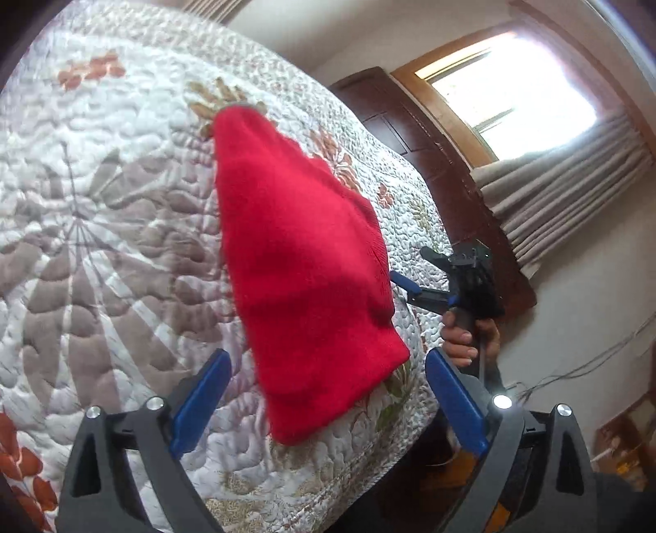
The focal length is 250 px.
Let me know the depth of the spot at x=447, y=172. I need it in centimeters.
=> 115.0 cm
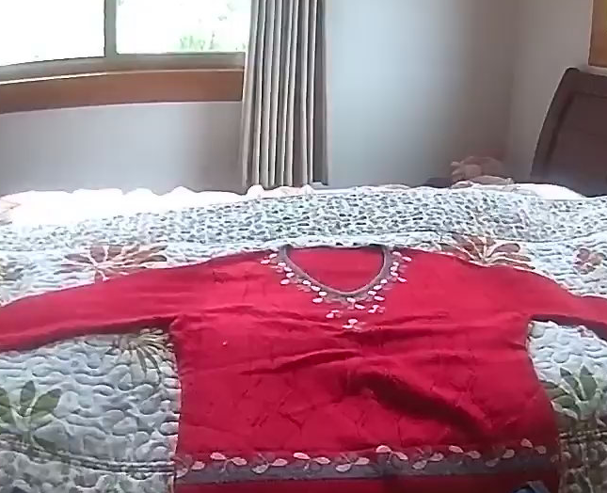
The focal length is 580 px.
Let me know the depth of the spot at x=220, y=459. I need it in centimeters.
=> 49.8 cm
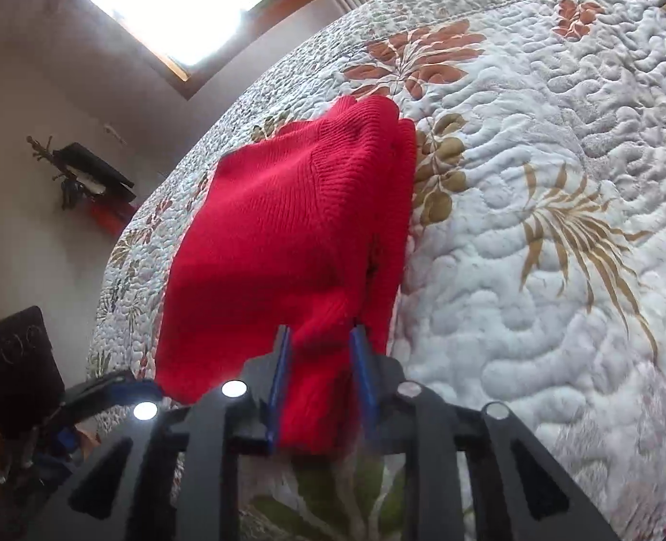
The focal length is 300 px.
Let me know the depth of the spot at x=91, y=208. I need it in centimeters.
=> 176.1 cm
